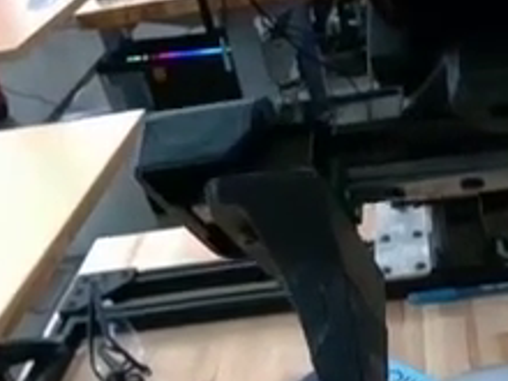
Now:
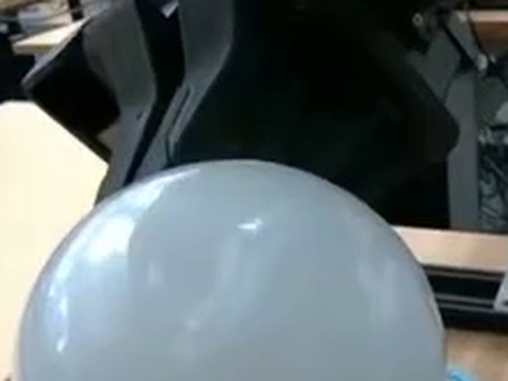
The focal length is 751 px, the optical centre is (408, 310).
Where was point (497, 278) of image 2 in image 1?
[370, 248]
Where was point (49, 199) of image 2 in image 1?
out of view
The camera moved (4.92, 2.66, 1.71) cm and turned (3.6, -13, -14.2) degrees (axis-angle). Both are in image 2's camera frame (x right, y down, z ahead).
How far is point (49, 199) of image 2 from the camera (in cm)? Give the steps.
In image 1: out of view, so can't triangulate
Depth ≈ 104.1 cm
